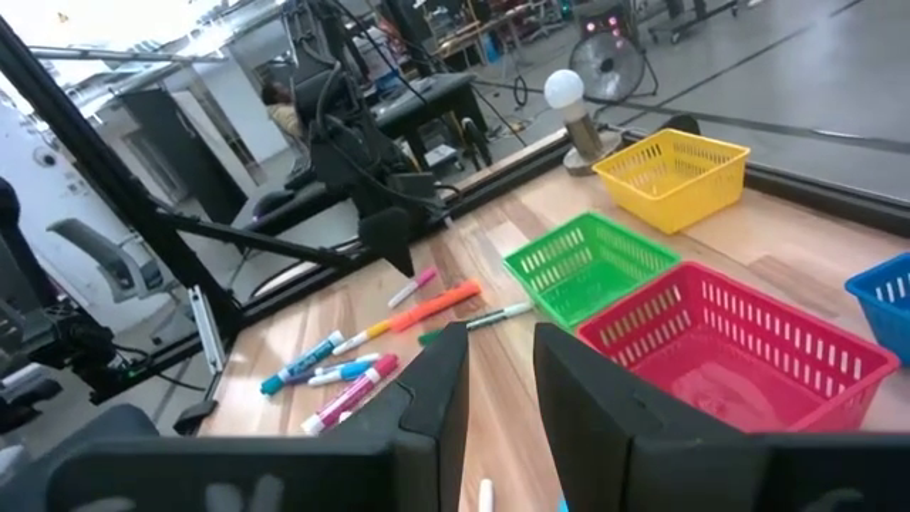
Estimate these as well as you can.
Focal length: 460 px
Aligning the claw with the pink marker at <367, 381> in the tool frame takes 0.107 m left and 0.244 m down.
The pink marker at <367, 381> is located 0.419 m from the end effector's fingertips.
